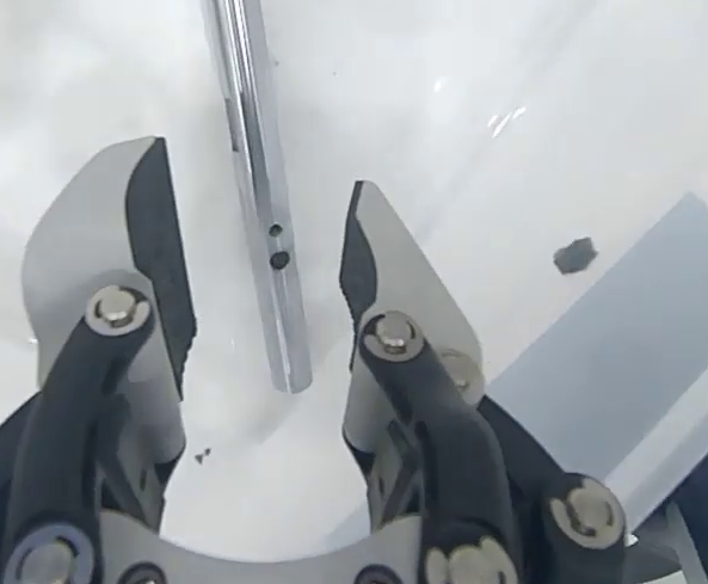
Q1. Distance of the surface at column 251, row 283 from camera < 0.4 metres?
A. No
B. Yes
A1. B

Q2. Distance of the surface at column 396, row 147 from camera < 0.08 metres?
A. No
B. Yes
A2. A

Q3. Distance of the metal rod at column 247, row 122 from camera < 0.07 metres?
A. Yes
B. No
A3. B

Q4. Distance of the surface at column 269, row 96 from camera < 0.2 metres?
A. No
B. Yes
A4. B

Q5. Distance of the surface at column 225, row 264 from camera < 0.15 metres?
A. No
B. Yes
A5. A

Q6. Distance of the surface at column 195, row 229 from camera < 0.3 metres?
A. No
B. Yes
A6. B

